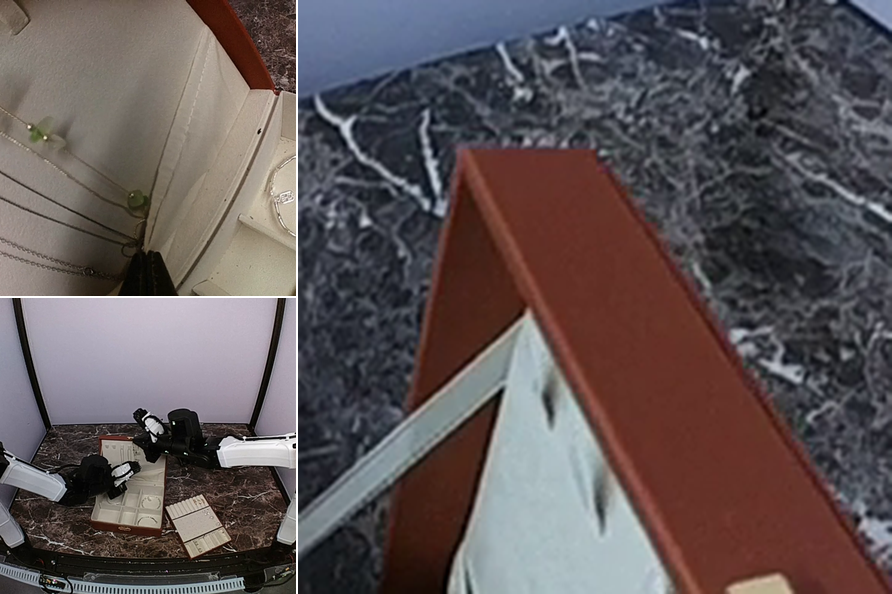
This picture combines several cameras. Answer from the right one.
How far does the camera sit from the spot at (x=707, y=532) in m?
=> 0.13
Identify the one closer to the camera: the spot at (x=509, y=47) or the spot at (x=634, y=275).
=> spot at (x=634, y=275)
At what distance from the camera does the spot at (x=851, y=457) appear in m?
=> 0.41
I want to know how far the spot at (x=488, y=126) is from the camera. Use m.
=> 0.57
